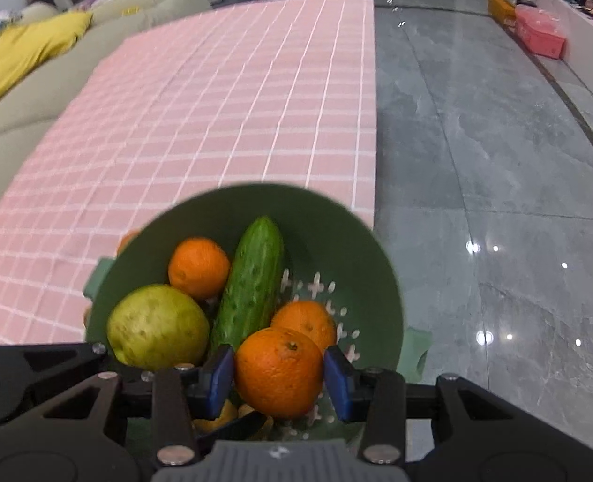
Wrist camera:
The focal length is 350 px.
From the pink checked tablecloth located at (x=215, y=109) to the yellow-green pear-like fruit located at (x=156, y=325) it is 35.5 centimetres.
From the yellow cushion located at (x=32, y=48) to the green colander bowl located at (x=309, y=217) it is 135.5 centimetres.
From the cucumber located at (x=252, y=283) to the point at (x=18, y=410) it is 16.4 centimetres.
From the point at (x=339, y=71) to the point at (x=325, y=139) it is 16.5 centimetres.
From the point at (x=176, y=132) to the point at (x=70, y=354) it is 37.5 centimetres.
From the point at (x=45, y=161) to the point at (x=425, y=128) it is 98.3 centimetres.
